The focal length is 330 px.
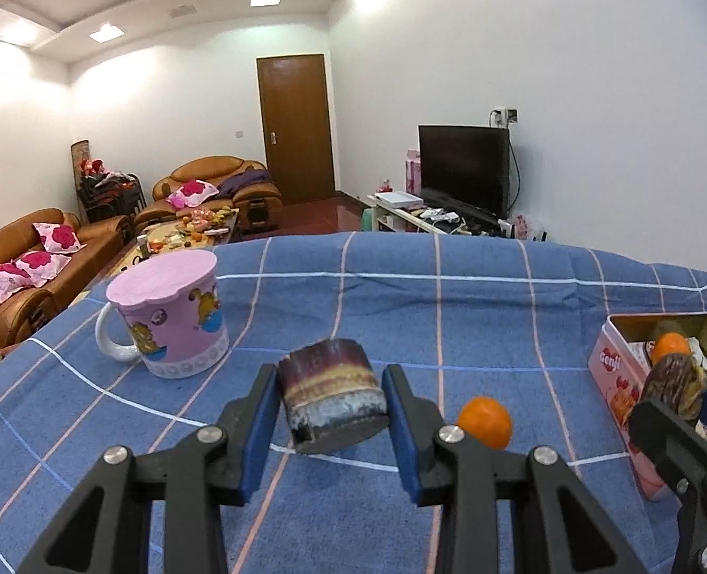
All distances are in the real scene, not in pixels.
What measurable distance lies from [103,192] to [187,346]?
3.92 metres

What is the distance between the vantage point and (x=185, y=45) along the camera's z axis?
283.2 centimetres

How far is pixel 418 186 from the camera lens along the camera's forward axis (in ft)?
7.17

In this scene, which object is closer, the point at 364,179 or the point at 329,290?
the point at 329,290

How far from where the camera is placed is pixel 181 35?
274.7 cm

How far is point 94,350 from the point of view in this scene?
0.787ft

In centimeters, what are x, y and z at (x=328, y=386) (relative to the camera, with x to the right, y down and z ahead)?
(-0.7, 3.0, 9.5)

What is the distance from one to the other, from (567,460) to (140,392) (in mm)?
321

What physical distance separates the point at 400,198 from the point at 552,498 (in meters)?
2.14

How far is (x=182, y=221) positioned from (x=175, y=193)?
1362 mm

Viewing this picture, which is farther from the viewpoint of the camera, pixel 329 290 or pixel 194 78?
pixel 194 78

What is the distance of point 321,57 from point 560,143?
3643mm

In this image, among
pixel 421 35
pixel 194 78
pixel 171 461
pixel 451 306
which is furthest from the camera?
pixel 194 78

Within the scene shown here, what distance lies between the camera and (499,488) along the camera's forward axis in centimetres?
6.4

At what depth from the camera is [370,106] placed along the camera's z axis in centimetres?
286.3

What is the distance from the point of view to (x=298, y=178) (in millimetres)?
4098

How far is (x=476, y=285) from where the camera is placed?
11.06 inches

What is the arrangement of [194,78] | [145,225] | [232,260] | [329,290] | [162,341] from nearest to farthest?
[162,341] → [329,290] → [232,260] → [145,225] → [194,78]

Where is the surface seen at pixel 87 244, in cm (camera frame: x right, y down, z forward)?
(-238.1, -40.2, 216.6)

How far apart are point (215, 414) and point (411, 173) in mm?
2275

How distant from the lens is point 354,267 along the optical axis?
0.31m

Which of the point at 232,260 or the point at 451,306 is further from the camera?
the point at 232,260

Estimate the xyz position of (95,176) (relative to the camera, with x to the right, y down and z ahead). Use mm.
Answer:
(-2954, -1309, 2693)
